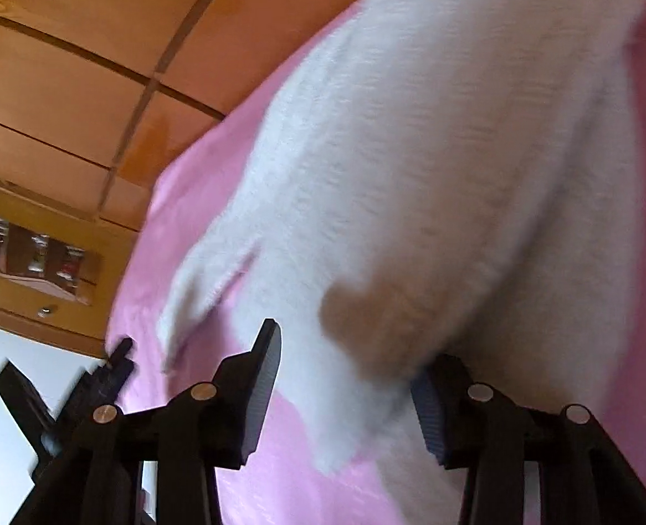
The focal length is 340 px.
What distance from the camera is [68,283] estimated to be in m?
1.714

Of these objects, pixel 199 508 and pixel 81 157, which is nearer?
pixel 199 508

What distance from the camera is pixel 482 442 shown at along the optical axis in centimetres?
6.3

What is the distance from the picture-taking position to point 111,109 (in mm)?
526

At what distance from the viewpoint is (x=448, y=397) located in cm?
8.1

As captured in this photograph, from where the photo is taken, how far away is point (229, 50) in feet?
1.425

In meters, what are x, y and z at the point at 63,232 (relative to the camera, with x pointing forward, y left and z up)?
(1.726, 1.669, 0.164)

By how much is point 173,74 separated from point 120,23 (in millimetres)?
138

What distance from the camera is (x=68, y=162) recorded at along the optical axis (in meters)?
0.665

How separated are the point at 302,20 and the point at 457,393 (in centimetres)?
48.4

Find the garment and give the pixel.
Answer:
(476, 151)

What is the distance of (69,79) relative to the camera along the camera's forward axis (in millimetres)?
428

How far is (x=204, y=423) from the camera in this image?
0.073m

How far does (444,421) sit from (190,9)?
1.733 feet

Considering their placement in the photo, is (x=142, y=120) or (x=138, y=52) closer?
(x=138, y=52)

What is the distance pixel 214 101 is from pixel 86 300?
185.3 centimetres

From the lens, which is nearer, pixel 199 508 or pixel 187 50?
pixel 199 508

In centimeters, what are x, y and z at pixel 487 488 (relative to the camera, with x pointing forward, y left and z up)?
(5.0, -3.1, -4.4)
